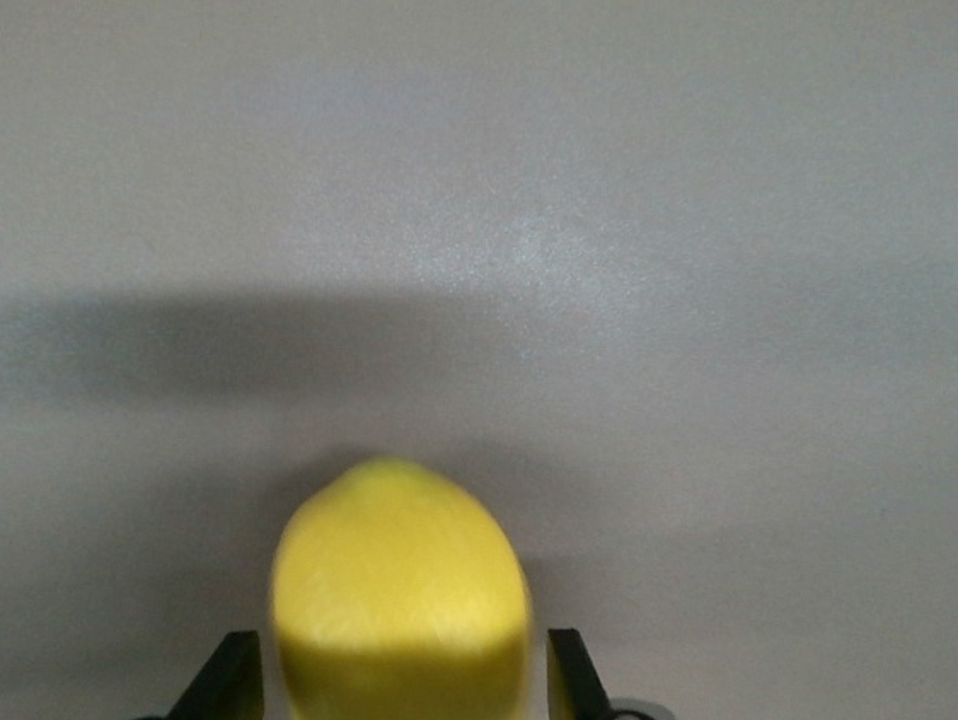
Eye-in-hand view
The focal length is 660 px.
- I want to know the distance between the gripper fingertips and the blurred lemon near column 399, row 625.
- 3.4 cm
